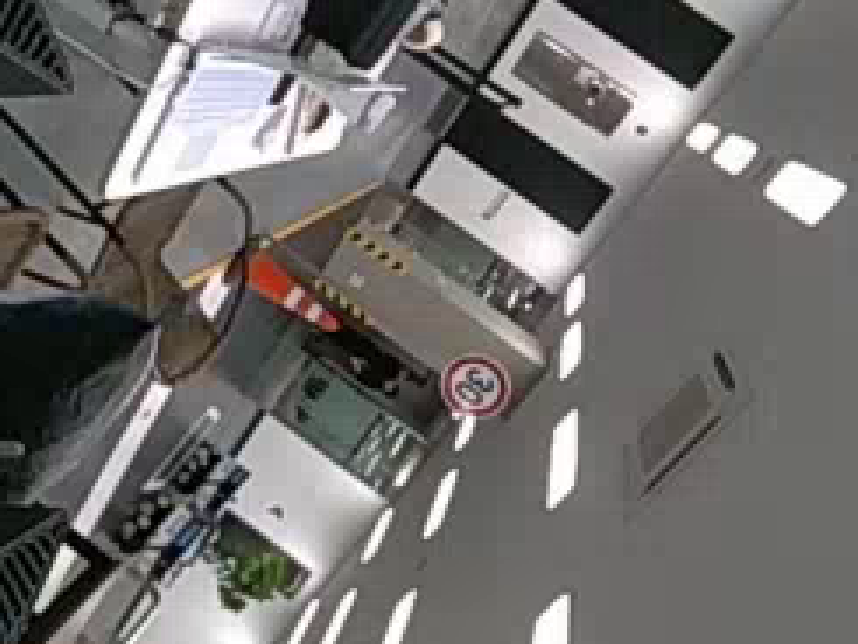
Input: What would you say the width of the round sign is? (Unit: m) Format: JSON
Output: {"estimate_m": 0.46}
Input: How far away does the round sign sit from the point where this was shot? (Unit: m) Format: JSON
Output: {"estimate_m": 5.28}
